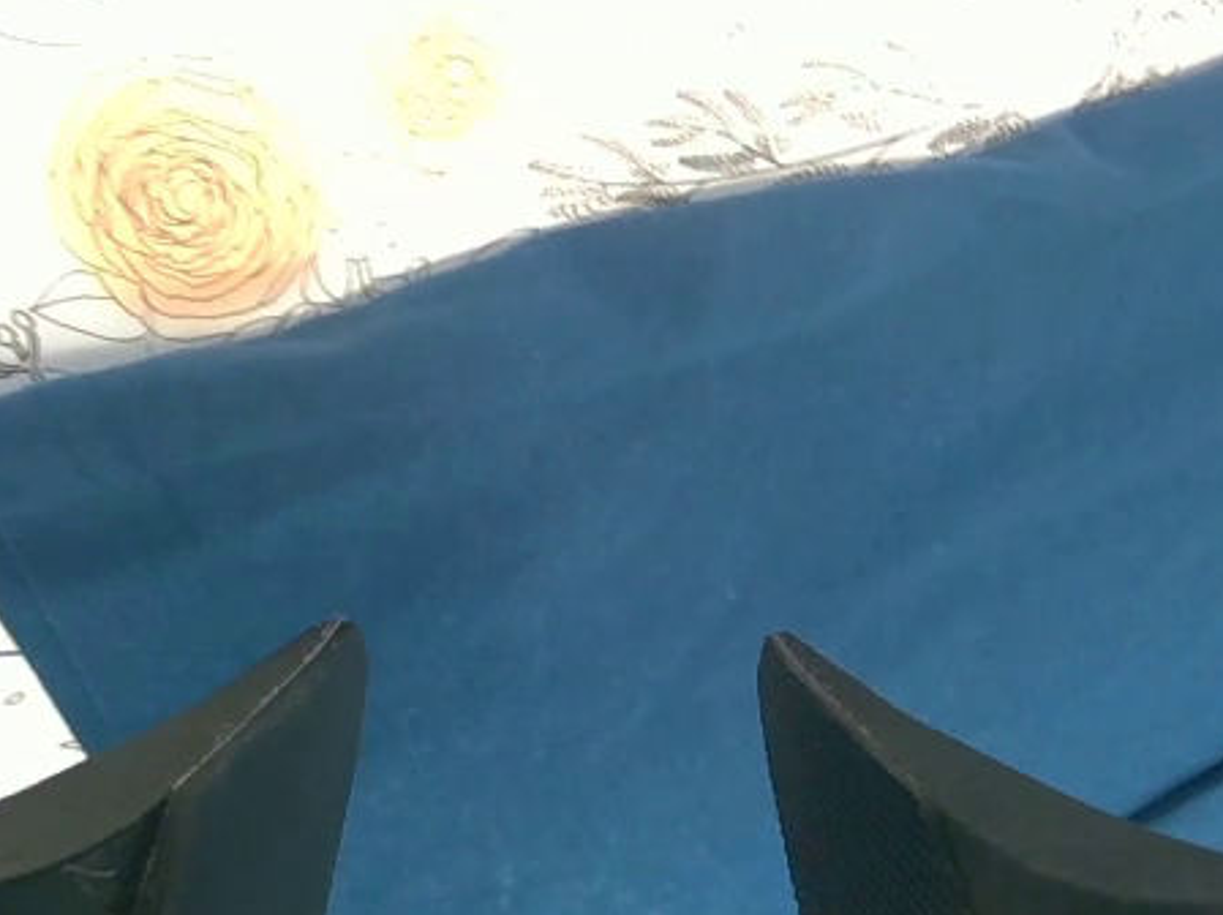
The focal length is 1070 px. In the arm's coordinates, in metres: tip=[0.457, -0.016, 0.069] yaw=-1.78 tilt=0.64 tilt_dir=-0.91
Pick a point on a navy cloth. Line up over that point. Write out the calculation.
Navy cloth: pixel (1033, 423)
Spot straight below the gripper: (429, 518)
Gap right in the image ≈ 0.148 m
Gap up in the image ≈ -0.001 m
Image right, in the arm's axes = (cos(yaw), sin(yaw)) = (cos(-1.78), sin(-1.78)) = (-0.208, -0.978)
Image up, in the arm's axes = (-sin(yaw), cos(yaw)) = (0.978, -0.208)
Move = gap right × image right + gap up × image up = 0.148 × (-0.208, -0.978) + (-0.001) × (0.978, -0.208) = (-0.032, -0.145) m
New position = tip + move = (0.457, -0.016) + (-0.032, -0.145) = (0.425, -0.161) m
Length of the move = √((-0.032)² + (-0.145)²) = 0.148 m
Already lined up (within 0.02 m)? 0.148 ≥ 0.02, so no
